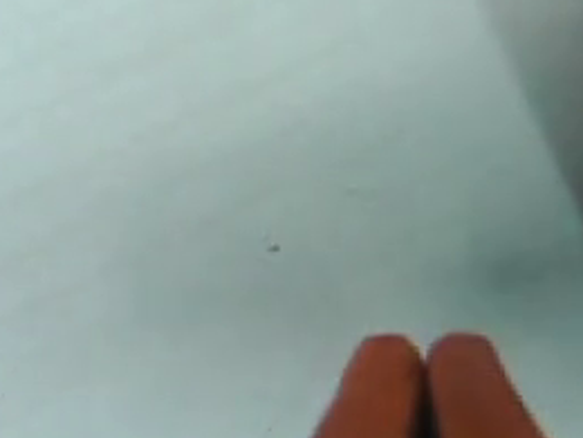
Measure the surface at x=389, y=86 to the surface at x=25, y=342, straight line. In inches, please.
~2.2 in

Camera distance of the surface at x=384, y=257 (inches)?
Depth: 5.9 in.

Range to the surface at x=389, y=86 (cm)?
Approximately 14.5 cm.

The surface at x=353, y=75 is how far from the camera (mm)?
It's 144 mm away.

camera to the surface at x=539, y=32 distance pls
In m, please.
0.146 m from the camera.

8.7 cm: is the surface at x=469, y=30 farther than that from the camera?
yes

